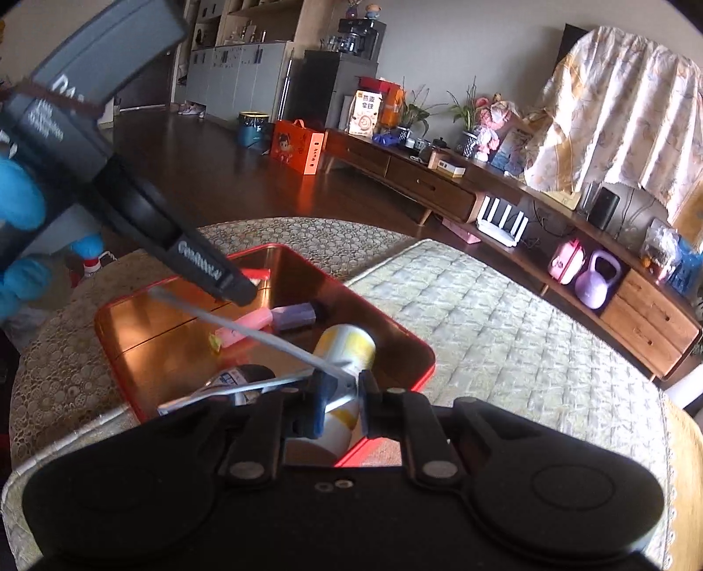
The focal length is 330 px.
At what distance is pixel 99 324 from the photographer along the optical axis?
0.177 m

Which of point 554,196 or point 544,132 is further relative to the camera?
point 554,196

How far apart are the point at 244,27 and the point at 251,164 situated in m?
2.367

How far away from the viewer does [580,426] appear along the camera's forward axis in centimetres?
26.9

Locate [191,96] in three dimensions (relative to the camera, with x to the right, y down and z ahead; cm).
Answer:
(-209.7, -276.0, 346.5)

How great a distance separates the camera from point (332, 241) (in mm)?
463

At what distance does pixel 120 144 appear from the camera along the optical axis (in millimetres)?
2237

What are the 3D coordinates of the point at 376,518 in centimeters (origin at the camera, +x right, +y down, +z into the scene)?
(0.5, 3.6, 4.5)

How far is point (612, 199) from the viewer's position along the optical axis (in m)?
1.159

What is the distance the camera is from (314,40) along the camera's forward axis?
2085 mm

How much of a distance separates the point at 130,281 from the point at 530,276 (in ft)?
5.932

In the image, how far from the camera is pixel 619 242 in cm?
121.7

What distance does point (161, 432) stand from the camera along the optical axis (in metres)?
0.066

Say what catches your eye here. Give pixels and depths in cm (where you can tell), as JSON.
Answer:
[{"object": "small dark-capped bottle", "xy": [246, 378]}, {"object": "yellow-and-white bottle", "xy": [347, 347], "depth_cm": 22.5}, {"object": "red tin tray", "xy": [409, 347], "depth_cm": 23.8}]

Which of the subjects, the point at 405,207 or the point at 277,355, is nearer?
the point at 277,355

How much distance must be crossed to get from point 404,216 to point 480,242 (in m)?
0.488

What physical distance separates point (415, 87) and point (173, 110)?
3697 millimetres

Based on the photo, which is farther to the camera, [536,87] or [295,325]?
[536,87]
